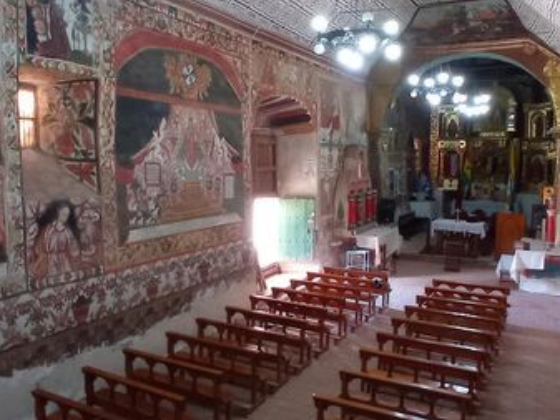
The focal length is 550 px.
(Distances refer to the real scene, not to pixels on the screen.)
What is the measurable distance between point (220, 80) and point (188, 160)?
179 centimetres

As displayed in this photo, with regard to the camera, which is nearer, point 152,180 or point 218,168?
point 152,180

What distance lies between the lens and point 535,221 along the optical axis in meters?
21.5

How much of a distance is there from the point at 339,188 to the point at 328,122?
189 centimetres

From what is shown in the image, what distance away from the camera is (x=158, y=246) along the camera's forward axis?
8534mm

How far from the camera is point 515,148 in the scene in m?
26.4

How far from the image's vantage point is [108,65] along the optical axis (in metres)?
7.40

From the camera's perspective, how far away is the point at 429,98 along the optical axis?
1714cm

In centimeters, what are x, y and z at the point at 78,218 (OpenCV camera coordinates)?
(-263, 11, 699)

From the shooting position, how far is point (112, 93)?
753 centimetres

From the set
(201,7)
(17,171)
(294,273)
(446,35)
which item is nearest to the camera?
(17,171)

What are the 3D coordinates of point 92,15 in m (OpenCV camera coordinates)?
(-2.49, -2.58, 7.06)

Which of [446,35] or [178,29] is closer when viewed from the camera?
[178,29]

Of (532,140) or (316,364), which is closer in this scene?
(316,364)

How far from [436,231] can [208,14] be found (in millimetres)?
11360

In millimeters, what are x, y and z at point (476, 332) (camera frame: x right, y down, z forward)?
(2788, 1765, 8379)

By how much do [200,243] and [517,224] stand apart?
38.1 ft

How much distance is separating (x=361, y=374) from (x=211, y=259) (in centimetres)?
416

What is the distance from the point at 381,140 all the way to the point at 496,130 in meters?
10.6

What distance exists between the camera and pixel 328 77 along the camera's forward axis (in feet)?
48.8

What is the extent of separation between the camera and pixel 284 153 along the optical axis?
1434 cm

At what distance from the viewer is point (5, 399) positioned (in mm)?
6093

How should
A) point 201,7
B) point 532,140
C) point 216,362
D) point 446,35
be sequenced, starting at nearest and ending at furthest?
point 216,362
point 201,7
point 446,35
point 532,140
